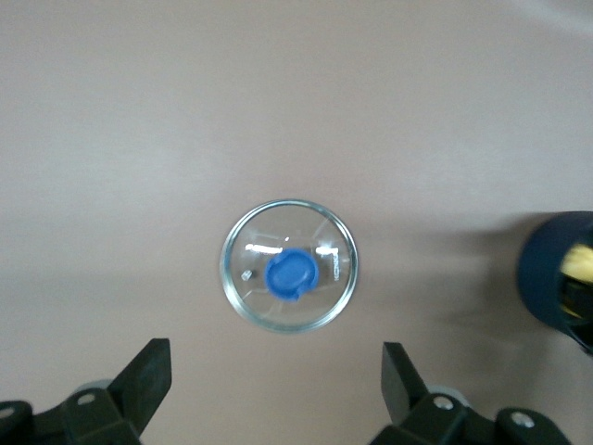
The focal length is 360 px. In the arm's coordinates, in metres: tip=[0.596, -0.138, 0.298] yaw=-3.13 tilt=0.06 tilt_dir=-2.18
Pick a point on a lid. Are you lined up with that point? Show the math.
Lid: pixel (289, 260)
Spot straight below the gripper: (283, 273)
Gap right in the image ≈ 0.006 m
Gap up in the image ≈ 0.015 m
Image right, in the arm's axes = (cos(yaw), sin(yaw)) = (cos(-3.13), sin(-3.13)) = (-1.000, -0.012)
Image up, in the arm's axes = (-sin(yaw), cos(yaw)) = (0.012, -1.000)
Move = gap right · image right + gap up · image up = 0.006 · (-1.000, -0.012) + 0.015 · (0.012, -1.000) = (-0.006, -0.015) m
Target = tip + move = (0.596, -0.138) + (-0.006, -0.015) = (0.590, -0.153) m
Length of the move = √((-0.006)² + (-0.015)²) = 0.016 m
Lined up (within 0.02 m)? 0.016 < 0.02, so yes
